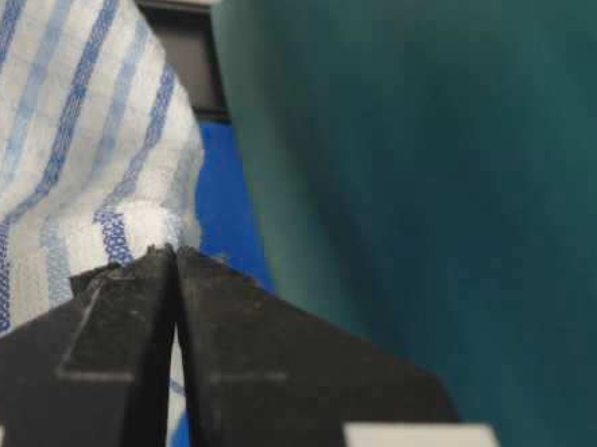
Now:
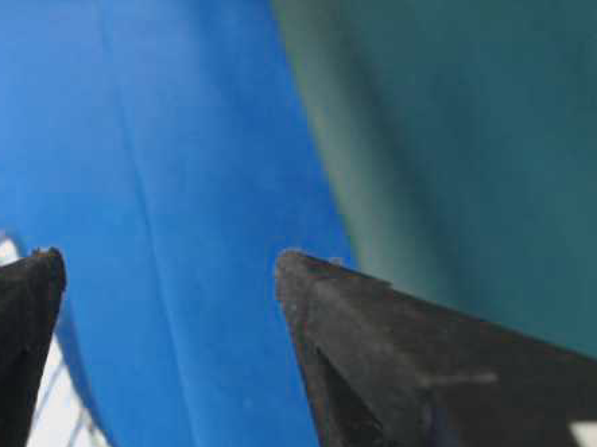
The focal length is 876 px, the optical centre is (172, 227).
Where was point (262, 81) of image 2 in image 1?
[224, 219]
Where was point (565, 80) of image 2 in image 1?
[503, 251]
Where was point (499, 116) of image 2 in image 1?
[443, 276]
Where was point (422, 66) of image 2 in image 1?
[374, 222]
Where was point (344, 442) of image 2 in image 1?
on the gripper
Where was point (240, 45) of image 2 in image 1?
[206, 183]
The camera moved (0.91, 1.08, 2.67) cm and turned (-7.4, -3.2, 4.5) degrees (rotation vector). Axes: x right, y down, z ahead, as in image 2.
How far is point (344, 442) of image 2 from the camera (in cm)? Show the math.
Same point in image 1: it moves with the camera, so can't triangulate
Depth by eye ≈ 12.7 cm
